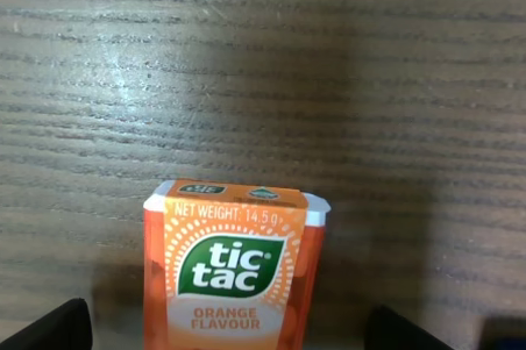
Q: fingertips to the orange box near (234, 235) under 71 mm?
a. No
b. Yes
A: b. Yes
